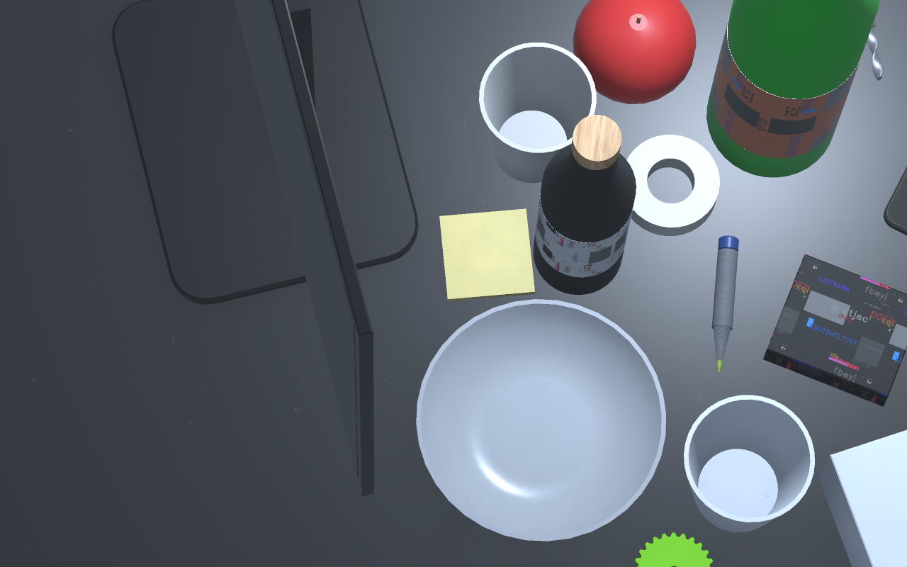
> How far from the camera would you say the surface at column 455, row 357 is?
[1] 3.83 metres
[2] 2.42 metres
2
> Where along the depth axis is the tile @ column 487, row 255, counting from the camera?
[1] 1.17 metres
[2] 0.56 metres
[3] 0.26 metres
[4] 2.46 metres
4
> The monitor @ column 237, row 173 is how far from the camera?
[1] 3.68 metres
[2] 2.47 metres
2
> How far does the cup @ column 747, row 462 lie from the point of view of this shot?
[1] 1.37 metres
[2] 0.78 metres
[3] 2.42 metres
[4] 4.27 metres
3
> Camera-to-marker @ column 724, row 294 range?
[1] 1.24 metres
[2] 2.44 metres
[3] 1.74 metres
2
> How far from the camera would you say the surface at column 523, row 467 is?
[1] 1.48 metres
[2] 2.42 metres
2
> Tell me how far into the scene the surface at column 448, row 388 sits, measured from the camera.
[1] 3.61 metres
[2] 1.62 metres
[3] 1.08 metres
[4] 2.42 metres
4
> camera to the surface at column 621, row 544 distance pls
[1] 2.41 metres
[2] 1.10 metres
1
